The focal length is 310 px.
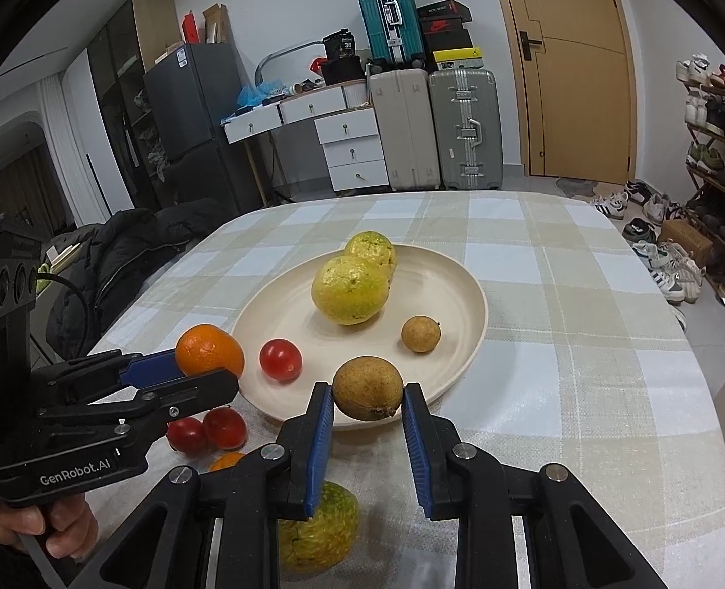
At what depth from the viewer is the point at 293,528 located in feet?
0.306

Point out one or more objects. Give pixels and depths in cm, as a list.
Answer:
- small brown round fruit (368, 387): 11.1 cm
- red tomato (280, 360): 20.0 cm
- checked tablecloth (578, 373): 16.6 cm
- green-yellow fruit (322, 526): 9.7 cm
- dark jacket (115, 267): 60.3 cm

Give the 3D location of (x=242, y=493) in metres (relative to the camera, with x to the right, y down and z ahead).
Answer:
(-0.029, 0.046, 0.057)

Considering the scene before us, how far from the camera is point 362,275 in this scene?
220mm

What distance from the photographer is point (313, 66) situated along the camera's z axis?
5.192 feet

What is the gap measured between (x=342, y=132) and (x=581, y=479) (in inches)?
71.21

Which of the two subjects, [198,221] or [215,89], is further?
[215,89]

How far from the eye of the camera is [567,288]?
235mm

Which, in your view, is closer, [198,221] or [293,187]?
[198,221]

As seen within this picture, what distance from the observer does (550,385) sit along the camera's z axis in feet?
0.544

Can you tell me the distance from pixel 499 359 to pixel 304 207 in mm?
455

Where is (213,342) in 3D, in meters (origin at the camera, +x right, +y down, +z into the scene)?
(-0.081, 0.025, 0.152)

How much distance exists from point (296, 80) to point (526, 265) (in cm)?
223.9

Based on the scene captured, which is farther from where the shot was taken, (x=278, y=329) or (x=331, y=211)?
(x=331, y=211)

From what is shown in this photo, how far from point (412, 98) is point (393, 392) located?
168.0 centimetres

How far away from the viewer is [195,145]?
5.948 feet

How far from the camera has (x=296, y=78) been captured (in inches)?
70.25

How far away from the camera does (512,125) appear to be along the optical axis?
171.2cm
